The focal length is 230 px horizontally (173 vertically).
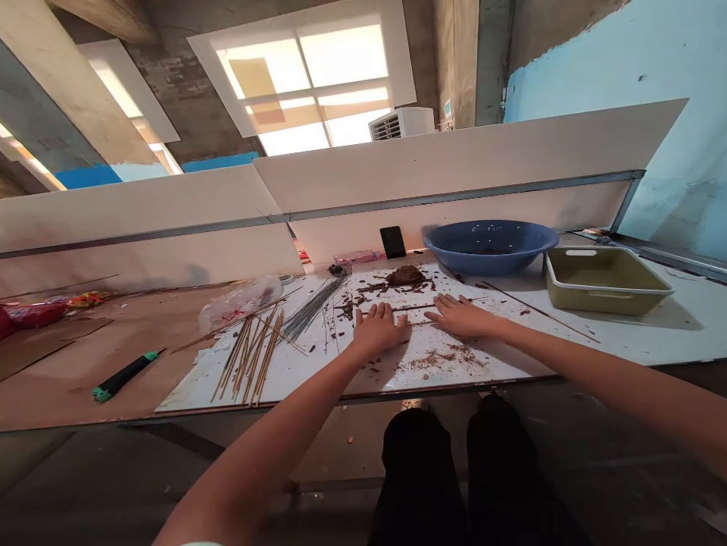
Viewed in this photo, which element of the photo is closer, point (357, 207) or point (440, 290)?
point (440, 290)

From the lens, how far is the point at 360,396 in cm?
38.5

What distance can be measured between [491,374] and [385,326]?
0.715 ft

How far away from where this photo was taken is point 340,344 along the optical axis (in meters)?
0.534

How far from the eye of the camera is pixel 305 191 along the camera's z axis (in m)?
0.798

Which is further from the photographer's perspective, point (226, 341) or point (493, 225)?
point (493, 225)

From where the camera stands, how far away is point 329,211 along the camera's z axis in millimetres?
853

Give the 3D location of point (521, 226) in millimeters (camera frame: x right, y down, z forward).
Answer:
(544, -213, 746)

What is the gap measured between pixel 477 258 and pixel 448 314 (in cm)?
31.4

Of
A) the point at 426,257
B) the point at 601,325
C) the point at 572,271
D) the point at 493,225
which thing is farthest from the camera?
the point at 426,257

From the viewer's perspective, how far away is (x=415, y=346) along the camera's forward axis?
46.8cm

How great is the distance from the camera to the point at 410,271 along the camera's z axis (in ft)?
2.356

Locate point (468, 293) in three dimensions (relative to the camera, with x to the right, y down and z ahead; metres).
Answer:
(0.286, 0.072, 0.607)

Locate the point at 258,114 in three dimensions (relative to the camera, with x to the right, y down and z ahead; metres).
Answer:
(-1.558, -3.175, 3.744)

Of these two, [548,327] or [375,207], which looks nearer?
[548,327]

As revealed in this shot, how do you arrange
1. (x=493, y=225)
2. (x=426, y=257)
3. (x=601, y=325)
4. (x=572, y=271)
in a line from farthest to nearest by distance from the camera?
(x=426, y=257)
(x=493, y=225)
(x=572, y=271)
(x=601, y=325)

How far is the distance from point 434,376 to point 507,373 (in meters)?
0.122

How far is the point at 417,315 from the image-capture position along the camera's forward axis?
561 mm

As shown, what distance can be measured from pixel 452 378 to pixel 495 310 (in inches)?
9.81

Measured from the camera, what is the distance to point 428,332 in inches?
19.71

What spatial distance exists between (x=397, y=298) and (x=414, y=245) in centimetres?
60.2

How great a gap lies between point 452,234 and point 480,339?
0.549m

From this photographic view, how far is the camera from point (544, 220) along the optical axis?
2.922 ft
